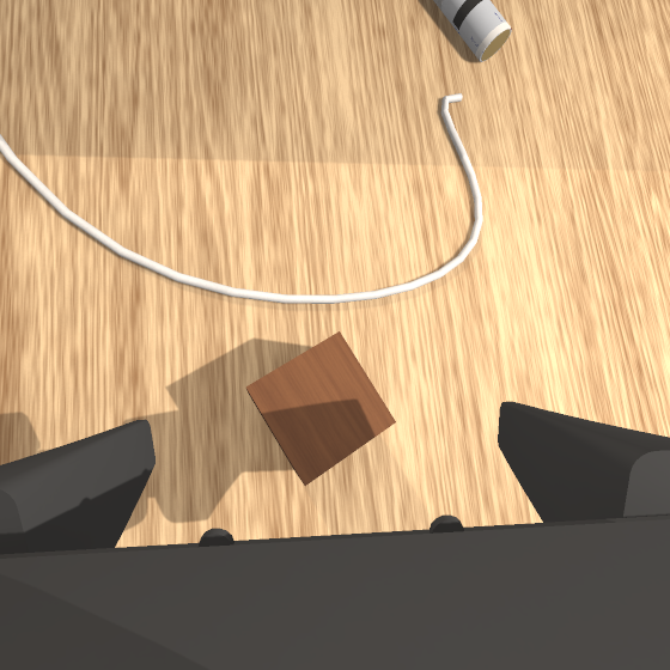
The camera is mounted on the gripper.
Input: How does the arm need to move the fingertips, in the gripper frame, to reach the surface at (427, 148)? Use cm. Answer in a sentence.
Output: To touch the surface at (427, 148), the robot must shift its gripper 5.9 cm right, 10.1 cm up and 13.5 cm forward.
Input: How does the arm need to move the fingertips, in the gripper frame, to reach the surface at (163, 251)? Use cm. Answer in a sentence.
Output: To touch the surface at (163, 251), the robot must shift its gripper 7.3 cm left, 4.7 cm up and 8.6 cm forward.
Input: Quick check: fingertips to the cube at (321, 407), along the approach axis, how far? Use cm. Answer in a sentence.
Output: The axial distance from the jaws to the cube at (321, 407) is 3.0 cm.
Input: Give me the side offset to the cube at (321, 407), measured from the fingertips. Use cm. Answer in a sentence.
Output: The lateral offset of the cube at (321, 407) from the gripper fingertips is 0.2 cm left.
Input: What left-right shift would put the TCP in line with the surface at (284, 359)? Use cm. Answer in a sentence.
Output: The sideways correction needed to align the end effector with the surface at (284, 359) is 1.9 cm left.
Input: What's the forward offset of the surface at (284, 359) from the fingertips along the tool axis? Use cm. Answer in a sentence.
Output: Ignoring sideways offset, the surface at (284, 359) is ahead of the fingertips along the approach axis by 7.4 cm.
